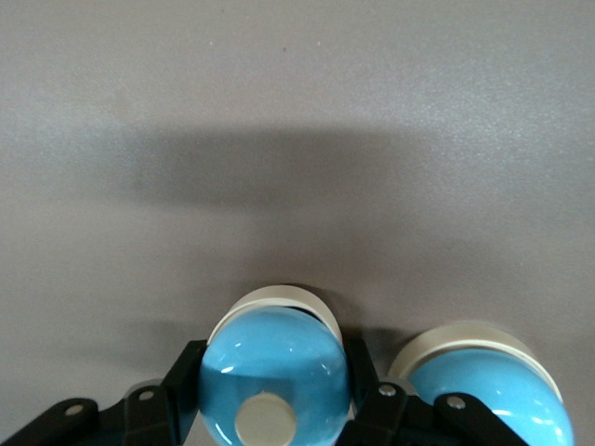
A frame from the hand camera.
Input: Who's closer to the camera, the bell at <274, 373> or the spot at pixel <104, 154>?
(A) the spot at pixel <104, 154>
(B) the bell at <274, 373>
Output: B
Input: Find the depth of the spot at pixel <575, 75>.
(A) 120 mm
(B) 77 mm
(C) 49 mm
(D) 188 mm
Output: A
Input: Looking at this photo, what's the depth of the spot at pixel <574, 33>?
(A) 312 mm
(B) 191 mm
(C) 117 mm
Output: C
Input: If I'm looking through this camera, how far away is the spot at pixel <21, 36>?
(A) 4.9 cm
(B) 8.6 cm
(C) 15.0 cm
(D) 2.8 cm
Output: C
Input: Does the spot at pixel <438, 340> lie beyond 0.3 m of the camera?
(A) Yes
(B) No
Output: B
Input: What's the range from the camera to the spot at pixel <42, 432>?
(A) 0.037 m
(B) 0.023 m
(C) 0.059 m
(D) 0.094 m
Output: D
